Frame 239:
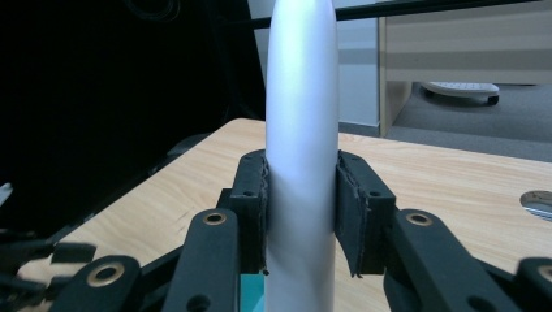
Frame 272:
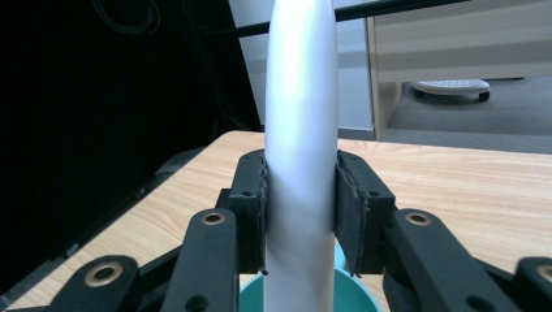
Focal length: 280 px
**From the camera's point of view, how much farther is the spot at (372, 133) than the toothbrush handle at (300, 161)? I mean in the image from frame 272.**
about 1.41 m

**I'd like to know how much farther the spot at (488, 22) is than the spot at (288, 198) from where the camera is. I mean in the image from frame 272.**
about 0.97 m

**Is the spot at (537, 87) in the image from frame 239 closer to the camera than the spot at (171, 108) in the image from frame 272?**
no

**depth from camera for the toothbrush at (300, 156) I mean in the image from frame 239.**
about 0.09 m

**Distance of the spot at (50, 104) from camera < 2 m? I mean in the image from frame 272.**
yes

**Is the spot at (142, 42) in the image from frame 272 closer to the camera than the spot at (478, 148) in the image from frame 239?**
yes

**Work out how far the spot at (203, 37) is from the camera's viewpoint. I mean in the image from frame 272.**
about 1.29 m

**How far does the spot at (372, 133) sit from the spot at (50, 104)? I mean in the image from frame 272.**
about 1.37 m

